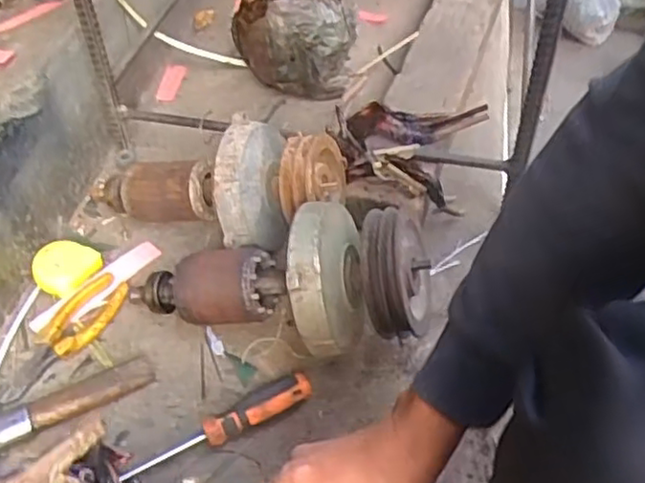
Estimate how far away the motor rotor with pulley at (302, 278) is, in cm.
65.8
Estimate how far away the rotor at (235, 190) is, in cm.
75.1
